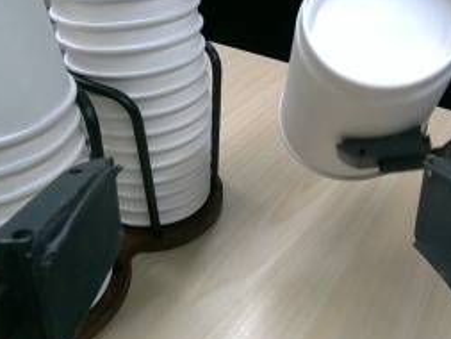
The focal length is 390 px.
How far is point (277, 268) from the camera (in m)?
0.275
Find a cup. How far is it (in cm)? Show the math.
Location: (384, 16)
Edges: (296, 23), (442, 95)
Size in the image = sqrt((442 - 296)**2 + (95 - 23)**2) = 163 px
True size ~ 6.3 cm
Depth = focal length * true size / size in the image = 390 * 6.3 / 163 = 15.1 cm
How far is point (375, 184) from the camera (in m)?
0.351
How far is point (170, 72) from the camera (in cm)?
22.3
